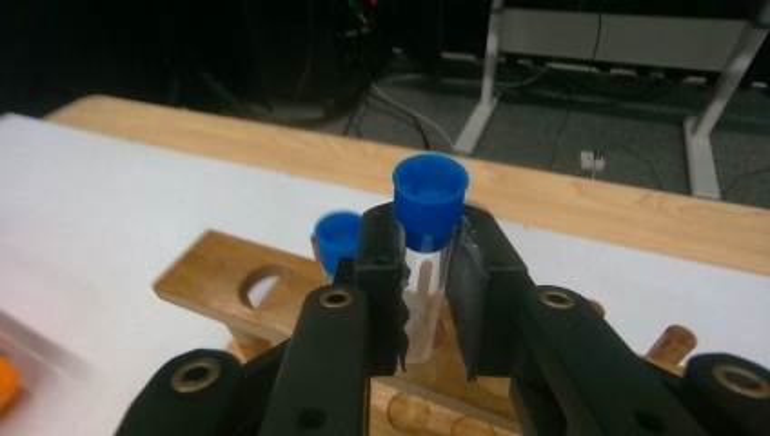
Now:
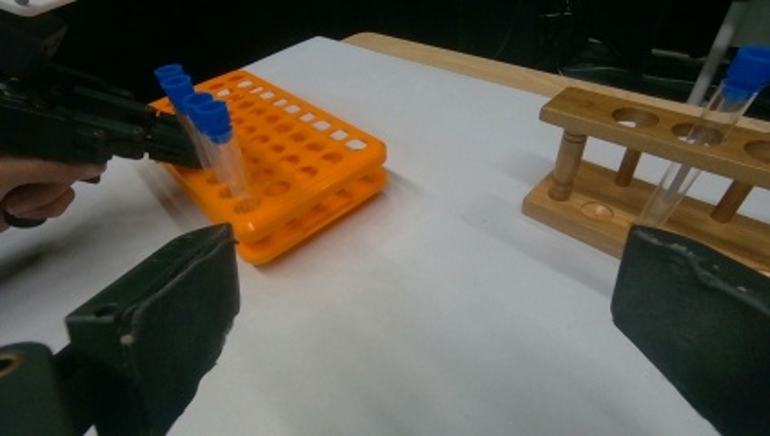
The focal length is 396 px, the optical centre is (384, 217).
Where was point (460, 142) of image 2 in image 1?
[166, 268]
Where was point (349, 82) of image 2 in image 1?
[36, 189]
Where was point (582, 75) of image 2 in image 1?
[392, 87]
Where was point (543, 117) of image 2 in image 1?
[163, 297]
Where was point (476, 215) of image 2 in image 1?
hidden
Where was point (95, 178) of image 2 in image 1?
out of view
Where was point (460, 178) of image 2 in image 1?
[152, 335]
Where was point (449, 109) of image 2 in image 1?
[162, 214]
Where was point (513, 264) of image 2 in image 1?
out of view
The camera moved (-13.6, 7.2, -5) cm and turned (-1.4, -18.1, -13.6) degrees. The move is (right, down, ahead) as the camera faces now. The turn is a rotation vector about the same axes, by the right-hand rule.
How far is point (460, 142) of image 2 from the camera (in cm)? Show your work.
Same point in image 1: (166, 268)
Lens distortion: small
Without the rotation = (166, 268) rotated by (1.4, 18.1, 13.6) degrees = (304, 220)
Shift in x = 304 - 460 = -156 px
Pixels from centre = 304 - 384 = -80 px
Depth = (focal length · move right - pixels from centre · move ahead) / shift = (396 · (-13.6) - (-80) · (-5)) / (-156) = (-5385.6 - 400) / (-156) = -5785.6 / (-156) = 37.1 cm
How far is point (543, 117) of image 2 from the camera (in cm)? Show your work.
Same point in image 1: (163, 297)
Lens distortion: small
Without the rotation = (163, 297) rotated by (1.4, 18.1, 13.6) degrees = (296, 244)
Shift in x = 296 - 543 = -247 px
Pixels from centre = 296 - 384 = -88 px
Depth = (focal length · move right - pixels from centre · move ahead) / shift = (396 · (-13.6) - (-88) · (-5)) / (-247) = (-5385.6 - 440) / (-247) = -5825.6 / (-247) = 23.6 cm
